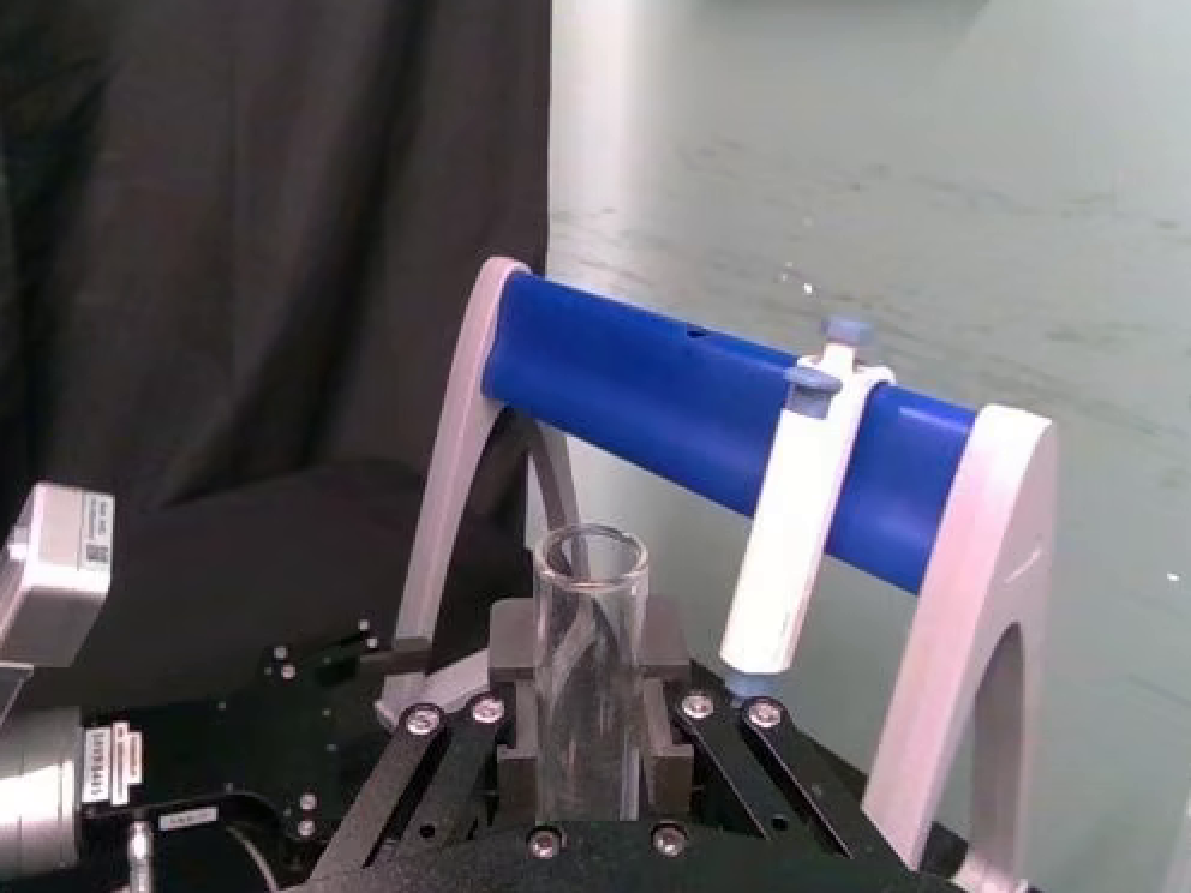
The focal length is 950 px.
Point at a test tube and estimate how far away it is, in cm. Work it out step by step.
Location: (575, 550)
Opposite edges: (536, 672), (639, 672)
Apparent span = 639 - 536 = 103 px
Physical span ≈ 1.5 cm
Distance from the camera = focal length * physical span / apparent span = 950 * 1.5 / 103 = 13.8 cm
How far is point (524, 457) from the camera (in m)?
1.072
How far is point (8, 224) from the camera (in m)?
0.718
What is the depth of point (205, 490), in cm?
84.3
